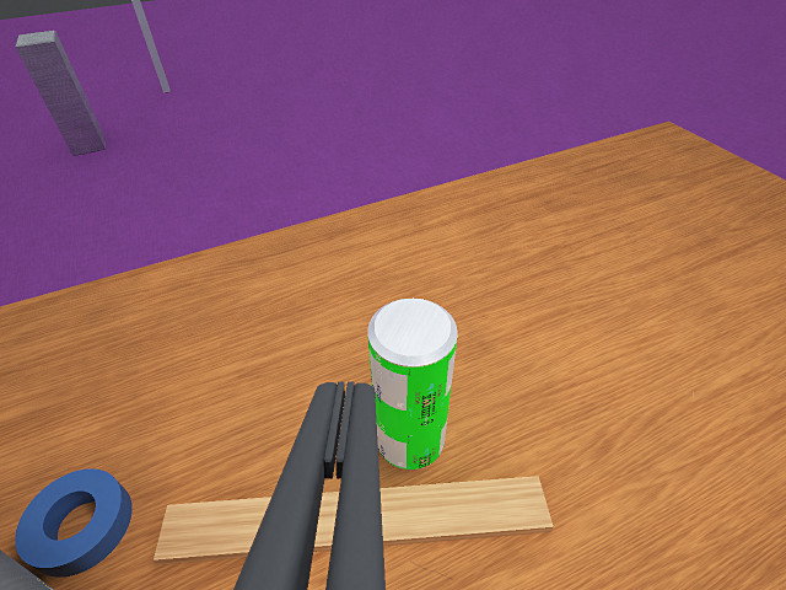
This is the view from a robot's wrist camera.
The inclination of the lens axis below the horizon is 45 degrees.
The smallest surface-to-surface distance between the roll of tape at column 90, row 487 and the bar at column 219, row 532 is 0.03 m.
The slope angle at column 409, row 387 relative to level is 90 degrees.
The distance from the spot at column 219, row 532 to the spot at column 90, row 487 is 0.10 m.
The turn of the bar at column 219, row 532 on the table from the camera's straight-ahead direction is 87 degrees.
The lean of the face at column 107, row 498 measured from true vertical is 90 degrees.
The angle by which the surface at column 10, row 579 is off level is 56 degrees.
